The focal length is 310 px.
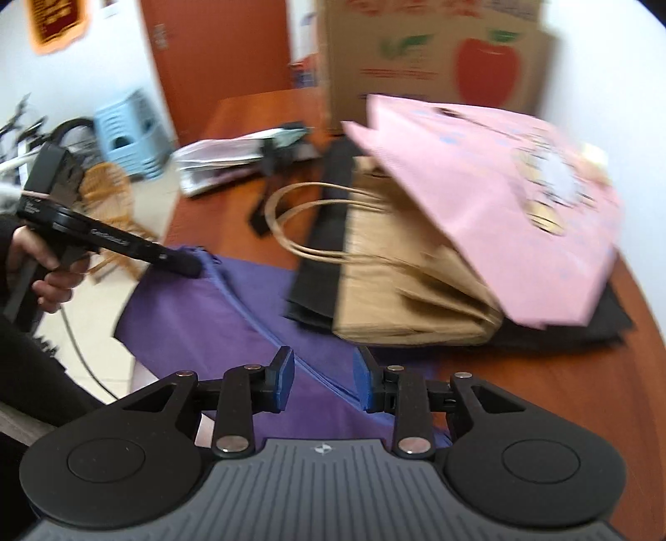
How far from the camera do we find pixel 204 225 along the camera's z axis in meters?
0.387

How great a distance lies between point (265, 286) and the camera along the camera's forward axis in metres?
0.321

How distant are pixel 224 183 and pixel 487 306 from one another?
376 millimetres

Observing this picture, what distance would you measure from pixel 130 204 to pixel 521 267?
1.488 m

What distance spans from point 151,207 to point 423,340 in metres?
1.872

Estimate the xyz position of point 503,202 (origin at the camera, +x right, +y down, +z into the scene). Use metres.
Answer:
(0.158, -0.064, 0.226)

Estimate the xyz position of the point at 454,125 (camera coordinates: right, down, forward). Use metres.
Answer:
(0.131, -0.147, 0.252)

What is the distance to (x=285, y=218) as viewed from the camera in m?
0.368

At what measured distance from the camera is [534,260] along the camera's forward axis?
0.711ft

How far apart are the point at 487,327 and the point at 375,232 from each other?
0.167 metres

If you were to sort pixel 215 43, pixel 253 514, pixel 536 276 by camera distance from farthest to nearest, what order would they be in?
pixel 215 43 → pixel 536 276 → pixel 253 514

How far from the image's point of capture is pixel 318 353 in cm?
27.5

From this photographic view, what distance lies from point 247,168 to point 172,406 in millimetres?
408

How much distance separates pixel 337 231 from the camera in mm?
348

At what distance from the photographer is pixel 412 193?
9.07 inches

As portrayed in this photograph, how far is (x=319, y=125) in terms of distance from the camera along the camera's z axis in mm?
531

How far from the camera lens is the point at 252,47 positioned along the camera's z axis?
5.342ft

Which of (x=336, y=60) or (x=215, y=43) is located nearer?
(x=336, y=60)

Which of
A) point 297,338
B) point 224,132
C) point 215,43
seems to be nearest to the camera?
point 297,338

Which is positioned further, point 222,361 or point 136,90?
point 136,90

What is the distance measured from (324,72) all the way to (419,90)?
0.553 ft

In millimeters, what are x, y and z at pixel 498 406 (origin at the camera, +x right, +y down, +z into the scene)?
(49, 35, 68)

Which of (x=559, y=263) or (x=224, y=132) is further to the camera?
(x=224, y=132)
